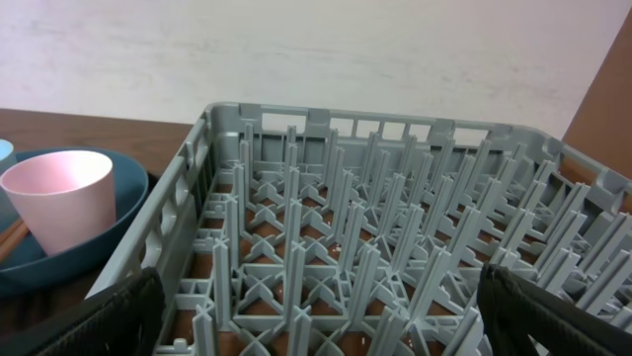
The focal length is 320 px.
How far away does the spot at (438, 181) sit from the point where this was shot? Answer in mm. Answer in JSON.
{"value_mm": 450}
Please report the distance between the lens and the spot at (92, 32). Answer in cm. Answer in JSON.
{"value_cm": 50.4}
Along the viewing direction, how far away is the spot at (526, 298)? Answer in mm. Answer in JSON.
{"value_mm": 73}
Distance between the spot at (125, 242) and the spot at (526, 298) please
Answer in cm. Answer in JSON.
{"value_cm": 20.1}
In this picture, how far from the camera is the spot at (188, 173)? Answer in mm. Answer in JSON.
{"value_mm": 305}
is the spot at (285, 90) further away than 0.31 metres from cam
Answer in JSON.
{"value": true}
